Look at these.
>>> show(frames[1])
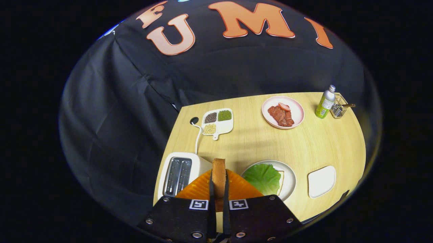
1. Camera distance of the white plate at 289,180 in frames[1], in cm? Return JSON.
{"result_cm": 26.4}
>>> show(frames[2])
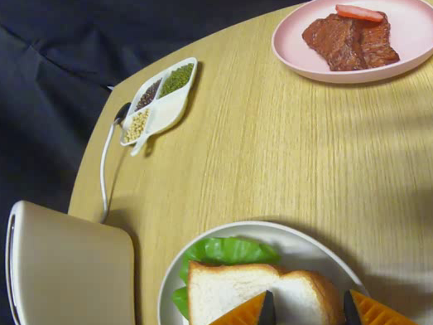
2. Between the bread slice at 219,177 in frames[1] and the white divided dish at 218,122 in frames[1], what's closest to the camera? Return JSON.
{"result": "bread slice"}
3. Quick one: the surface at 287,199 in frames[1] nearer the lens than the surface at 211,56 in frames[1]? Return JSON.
{"result": true}
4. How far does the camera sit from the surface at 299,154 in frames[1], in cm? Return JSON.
{"result_cm": 32.4}
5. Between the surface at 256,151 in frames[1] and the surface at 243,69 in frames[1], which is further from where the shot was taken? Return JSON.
{"result": "surface at 243,69 in frames[1]"}
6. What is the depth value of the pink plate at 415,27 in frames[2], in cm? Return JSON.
{"result_cm": 22.7}
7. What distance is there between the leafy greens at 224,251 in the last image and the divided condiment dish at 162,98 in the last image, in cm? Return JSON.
{"result_cm": 32.0}
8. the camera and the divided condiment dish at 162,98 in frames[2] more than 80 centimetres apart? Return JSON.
{"result": false}
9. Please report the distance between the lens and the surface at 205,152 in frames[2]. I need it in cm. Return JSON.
{"result_cm": 32.8}
